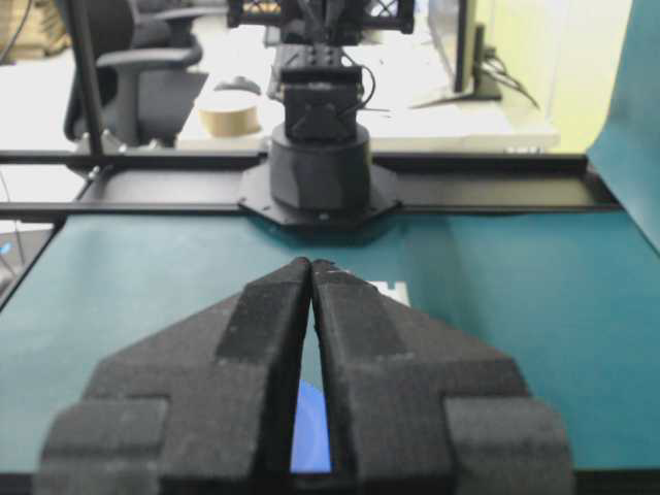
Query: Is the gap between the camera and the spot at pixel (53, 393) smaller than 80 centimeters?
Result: Yes
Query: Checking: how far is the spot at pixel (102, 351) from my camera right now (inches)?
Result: ~24.0 inches
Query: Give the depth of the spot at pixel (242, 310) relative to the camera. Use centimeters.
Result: ~11.6 centimeters
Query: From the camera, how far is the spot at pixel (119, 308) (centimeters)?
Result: ~67.0 centimeters
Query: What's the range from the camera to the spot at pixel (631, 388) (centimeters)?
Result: ~56.3 centimeters
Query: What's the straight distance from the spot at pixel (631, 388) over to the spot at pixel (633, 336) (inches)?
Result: ~3.1 inches
